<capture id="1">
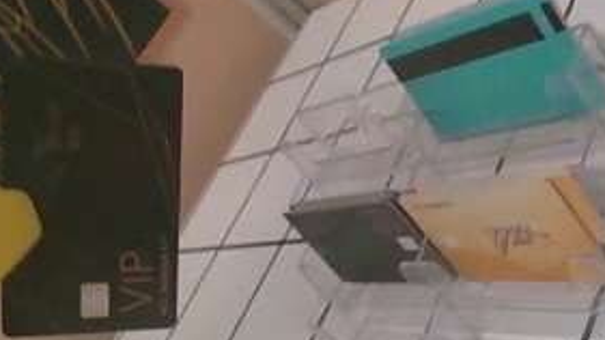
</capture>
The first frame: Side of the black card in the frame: left.
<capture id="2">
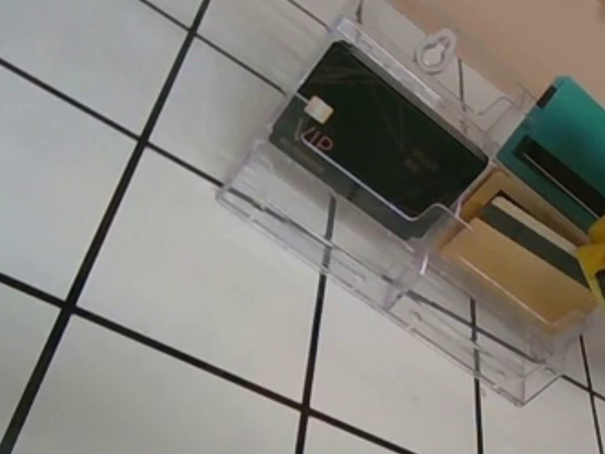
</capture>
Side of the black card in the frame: right.
